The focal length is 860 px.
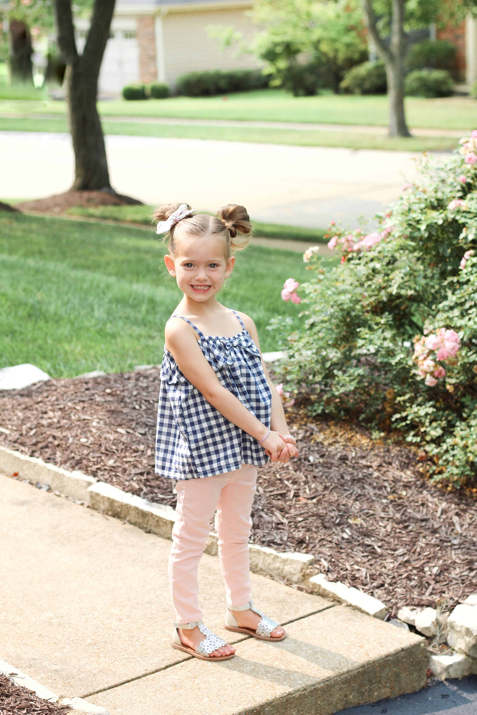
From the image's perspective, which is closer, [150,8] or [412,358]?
[412,358]

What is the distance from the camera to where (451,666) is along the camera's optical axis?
3.15m

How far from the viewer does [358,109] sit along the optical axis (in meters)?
29.6

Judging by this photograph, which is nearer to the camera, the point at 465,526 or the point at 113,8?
the point at 465,526

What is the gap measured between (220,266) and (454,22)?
2439 cm

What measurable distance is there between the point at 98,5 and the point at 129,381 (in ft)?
28.4

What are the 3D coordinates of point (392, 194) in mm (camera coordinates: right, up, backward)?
(2459, 2614, -13766)

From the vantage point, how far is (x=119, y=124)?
2625 centimetres

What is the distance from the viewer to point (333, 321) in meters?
4.84

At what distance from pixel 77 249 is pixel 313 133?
598 inches

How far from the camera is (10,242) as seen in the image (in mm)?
9469

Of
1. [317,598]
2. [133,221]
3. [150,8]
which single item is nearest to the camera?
[317,598]

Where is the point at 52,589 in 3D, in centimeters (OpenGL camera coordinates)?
(-72, -89, -330)

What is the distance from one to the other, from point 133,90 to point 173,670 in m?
35.5

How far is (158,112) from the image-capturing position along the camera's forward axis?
1177 inches

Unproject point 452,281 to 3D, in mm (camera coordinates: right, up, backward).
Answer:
(1130, 402, -4547)

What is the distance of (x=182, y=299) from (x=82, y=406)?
7.44 ft

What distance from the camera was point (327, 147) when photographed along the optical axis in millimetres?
20531

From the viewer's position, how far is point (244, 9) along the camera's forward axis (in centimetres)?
4081

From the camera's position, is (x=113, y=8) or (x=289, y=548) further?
(x=113, y=8)

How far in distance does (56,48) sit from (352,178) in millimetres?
7278

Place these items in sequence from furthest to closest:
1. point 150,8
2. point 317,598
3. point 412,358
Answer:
point 150,8
point 412,358
point 317,598

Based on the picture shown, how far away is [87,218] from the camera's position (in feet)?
39.2
